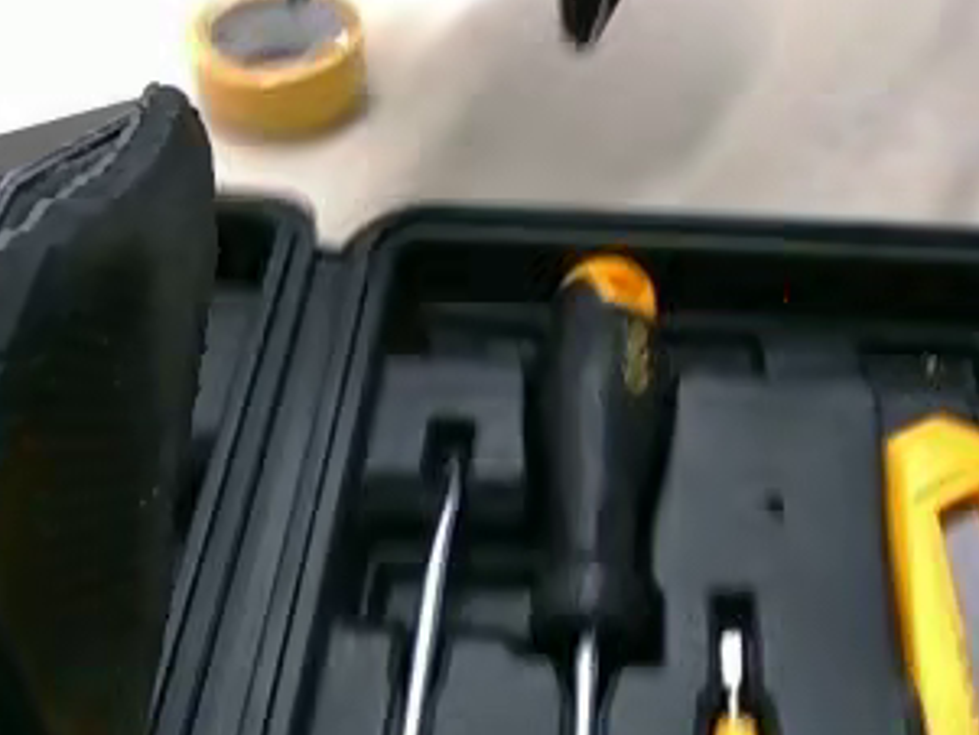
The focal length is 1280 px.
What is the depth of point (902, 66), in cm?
38.5
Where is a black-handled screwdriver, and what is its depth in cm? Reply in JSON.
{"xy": [600, 388], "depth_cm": 25.9}
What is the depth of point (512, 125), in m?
0.355
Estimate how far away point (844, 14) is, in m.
0.409
